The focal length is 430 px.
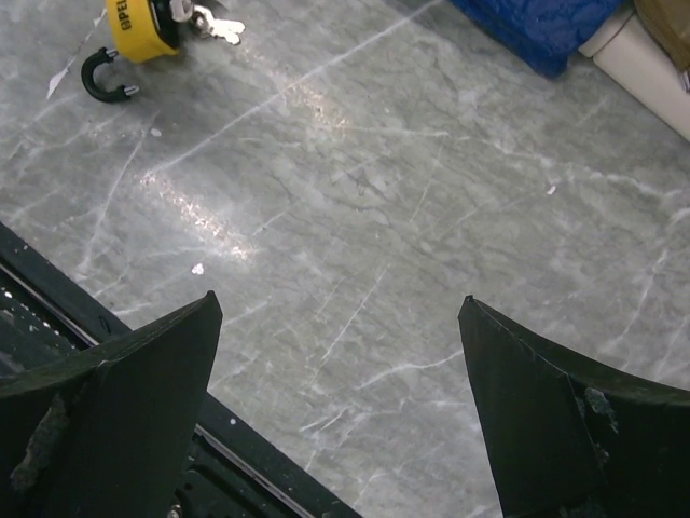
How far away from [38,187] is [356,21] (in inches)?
10.74

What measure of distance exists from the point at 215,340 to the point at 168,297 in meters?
0.204

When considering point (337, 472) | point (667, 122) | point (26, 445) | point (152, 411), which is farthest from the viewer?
point (337, 472)

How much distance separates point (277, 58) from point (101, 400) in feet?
0.920

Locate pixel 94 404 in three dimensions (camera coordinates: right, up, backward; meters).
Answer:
(-0.049, -0.028, -0.079)

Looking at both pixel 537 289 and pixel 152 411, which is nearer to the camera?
pixel 152 411

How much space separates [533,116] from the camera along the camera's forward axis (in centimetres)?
29.4

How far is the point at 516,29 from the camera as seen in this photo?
25.3cm

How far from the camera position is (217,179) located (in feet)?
1.031

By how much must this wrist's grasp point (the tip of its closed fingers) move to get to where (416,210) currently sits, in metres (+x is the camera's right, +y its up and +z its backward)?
(0.051, 0.051, -0.156)

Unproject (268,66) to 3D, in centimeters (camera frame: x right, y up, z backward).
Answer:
(-6.1, 13.7, -30.5)

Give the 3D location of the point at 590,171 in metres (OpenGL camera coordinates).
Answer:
(0.166, 0.060, -0.294)

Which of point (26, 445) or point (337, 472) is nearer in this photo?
point (26, 445)

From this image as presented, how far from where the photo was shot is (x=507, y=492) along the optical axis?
0.104 m

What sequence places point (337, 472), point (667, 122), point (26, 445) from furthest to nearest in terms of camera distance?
point (337, 472) → point (667, 122) → point (26, 445)

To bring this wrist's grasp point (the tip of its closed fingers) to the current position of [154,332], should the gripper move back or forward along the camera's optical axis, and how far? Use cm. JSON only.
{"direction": "back", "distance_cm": 4.2}

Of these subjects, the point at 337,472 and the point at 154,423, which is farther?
the point at 337,472

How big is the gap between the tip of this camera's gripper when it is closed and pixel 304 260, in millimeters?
168

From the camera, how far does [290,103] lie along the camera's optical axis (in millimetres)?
306

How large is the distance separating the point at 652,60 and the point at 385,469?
0.334 meters

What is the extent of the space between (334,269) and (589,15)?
223mm

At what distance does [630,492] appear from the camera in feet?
0.201

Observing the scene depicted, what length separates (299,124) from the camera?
30.6cm

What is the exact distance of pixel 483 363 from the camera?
122 mm

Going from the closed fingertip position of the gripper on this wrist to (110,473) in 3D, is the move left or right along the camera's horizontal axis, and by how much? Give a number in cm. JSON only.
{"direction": "left", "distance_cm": 4.3}

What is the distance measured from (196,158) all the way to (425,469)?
0.955ft

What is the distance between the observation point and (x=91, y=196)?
0.323 metres
